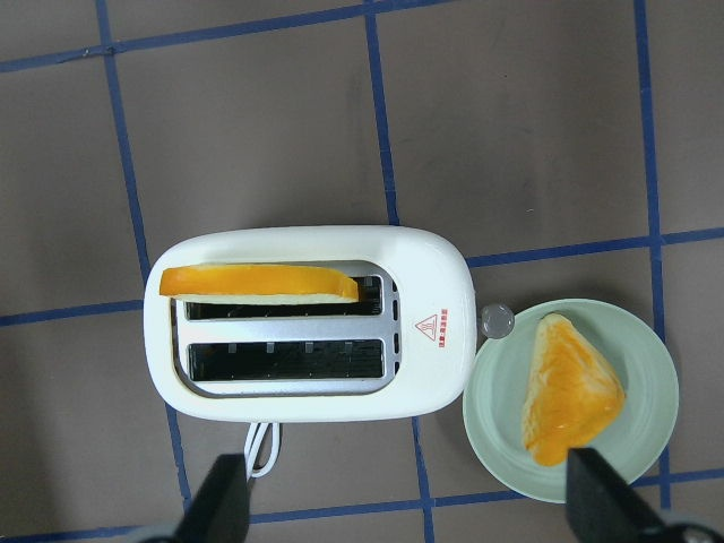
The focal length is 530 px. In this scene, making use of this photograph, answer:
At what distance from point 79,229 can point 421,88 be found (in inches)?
13.88

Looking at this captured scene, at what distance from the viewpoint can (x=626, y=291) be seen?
49.8 cm

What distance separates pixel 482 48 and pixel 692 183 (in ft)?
0.754

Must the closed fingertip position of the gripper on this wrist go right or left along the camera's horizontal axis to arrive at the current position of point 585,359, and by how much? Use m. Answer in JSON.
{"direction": "right", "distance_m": 0.185}

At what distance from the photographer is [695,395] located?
0.509 meters

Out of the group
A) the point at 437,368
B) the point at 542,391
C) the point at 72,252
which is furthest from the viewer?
the point at 72,252

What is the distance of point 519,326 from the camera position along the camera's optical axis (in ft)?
1.630

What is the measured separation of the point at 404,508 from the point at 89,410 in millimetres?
337

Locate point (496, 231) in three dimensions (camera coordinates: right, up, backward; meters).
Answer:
(0.124, 0.038, -0.495)

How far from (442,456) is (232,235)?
0.321 m

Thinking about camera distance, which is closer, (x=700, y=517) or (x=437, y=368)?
(x=437, y=368)

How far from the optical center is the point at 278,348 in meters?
0.395

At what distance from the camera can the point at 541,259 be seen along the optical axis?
1.631ft

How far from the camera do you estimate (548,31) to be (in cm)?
46.9

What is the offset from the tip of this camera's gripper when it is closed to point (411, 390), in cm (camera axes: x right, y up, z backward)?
(1.9, -2.0, -18.4)

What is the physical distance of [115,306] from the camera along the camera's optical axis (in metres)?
0.520

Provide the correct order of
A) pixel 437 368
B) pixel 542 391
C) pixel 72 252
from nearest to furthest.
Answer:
pixel 437 368, pixel 542 391, pixel 72 252

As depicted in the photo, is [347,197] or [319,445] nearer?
[347,197]

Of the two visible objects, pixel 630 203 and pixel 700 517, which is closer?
pixel 630 203

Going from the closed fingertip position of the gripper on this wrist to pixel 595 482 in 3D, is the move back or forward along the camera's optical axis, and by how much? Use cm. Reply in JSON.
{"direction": "back", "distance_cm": 3.3}

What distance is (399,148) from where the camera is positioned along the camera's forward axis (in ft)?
1.600

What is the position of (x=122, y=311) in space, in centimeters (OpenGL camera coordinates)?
(-23.9, -4.0, -52.1)

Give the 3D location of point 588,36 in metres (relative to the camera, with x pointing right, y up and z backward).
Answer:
(0.200, 0.210, -0.468)

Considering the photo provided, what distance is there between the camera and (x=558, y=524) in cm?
53.2

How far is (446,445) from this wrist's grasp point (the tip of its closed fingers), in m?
0.389

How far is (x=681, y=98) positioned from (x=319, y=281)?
15.78 inches

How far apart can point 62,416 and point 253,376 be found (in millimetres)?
302
